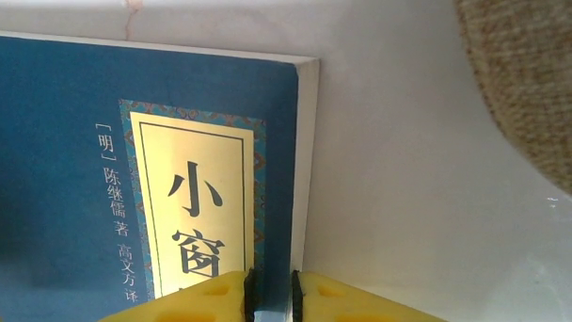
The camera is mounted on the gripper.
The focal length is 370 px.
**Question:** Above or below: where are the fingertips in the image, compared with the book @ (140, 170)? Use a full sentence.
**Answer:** The fingertips appear below the book @ (140, 170) in the image.

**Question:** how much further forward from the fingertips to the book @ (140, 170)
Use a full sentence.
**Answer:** In the pointing direction, the distance still to close between the jaws and the book @ (140, 170) is 0.9 cm.

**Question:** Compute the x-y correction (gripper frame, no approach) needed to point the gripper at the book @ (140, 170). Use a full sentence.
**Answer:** To center the book @ (140, 170) on the tool axis, the gripper moves 3.2 cm left and 2.9 cm up.

